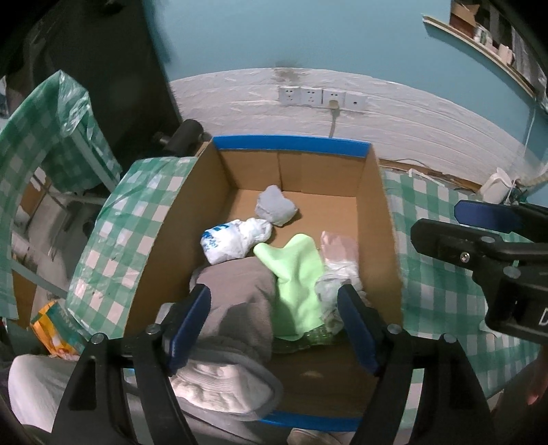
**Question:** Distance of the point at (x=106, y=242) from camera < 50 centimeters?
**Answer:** Yes.

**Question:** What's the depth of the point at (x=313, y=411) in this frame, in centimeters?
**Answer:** 16.9 centimeters.

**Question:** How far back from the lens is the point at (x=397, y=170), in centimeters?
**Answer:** 80.7 centimeters.

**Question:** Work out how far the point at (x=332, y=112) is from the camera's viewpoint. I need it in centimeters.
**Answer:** 69.3 centimeters.

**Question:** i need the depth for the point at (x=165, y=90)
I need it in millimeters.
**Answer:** 662 millimeters.

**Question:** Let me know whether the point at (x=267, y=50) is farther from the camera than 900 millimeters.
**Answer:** No.

